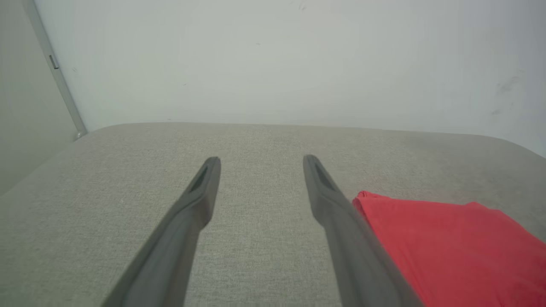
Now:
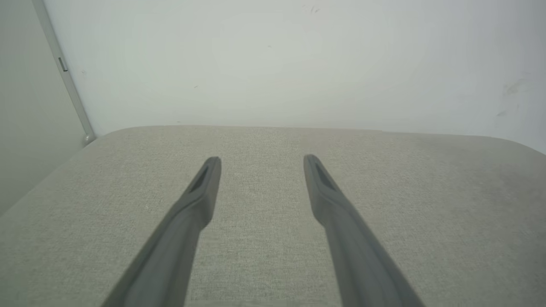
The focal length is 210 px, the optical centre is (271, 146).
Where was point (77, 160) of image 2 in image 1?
[62, 155]
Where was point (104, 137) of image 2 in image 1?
[93, 132]
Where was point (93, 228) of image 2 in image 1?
[68, 221]
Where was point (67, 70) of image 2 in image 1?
[58, 67]
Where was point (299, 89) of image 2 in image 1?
[288, 86]
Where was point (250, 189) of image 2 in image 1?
[226, 184]
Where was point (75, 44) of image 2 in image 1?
[65, 42]
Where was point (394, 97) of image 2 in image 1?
[384, 94]
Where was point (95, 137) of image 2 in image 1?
[86, 132]
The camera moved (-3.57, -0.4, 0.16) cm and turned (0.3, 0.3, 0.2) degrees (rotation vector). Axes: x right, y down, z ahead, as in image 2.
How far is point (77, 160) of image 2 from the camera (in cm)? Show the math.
Same point in image 1: (62, 155)
Lens distortion: too large to triangulate
Depth by eye ≈ 35.5 cm
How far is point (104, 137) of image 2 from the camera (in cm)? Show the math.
Same point in image 1: (93, 132)
Lens distortion: too large to triangulate
Depth by eye ≈ 44.0 cm
